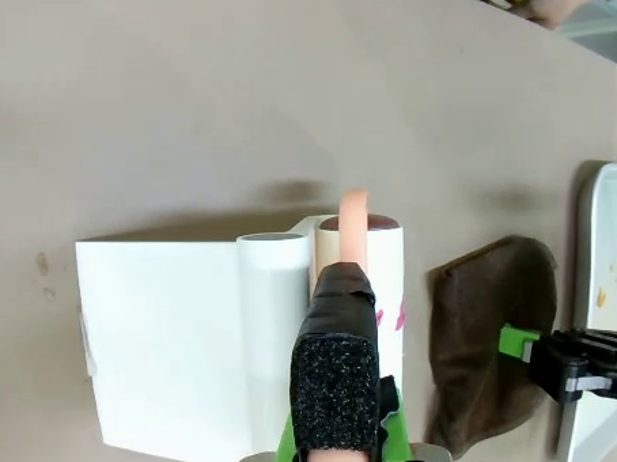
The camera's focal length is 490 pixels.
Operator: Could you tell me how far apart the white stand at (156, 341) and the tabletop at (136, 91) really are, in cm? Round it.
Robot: 12 cm
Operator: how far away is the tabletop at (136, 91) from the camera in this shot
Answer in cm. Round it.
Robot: 22 cm
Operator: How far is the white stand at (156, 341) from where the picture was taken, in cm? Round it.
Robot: 20 cm
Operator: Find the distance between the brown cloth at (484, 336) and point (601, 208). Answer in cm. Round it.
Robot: 24 cm
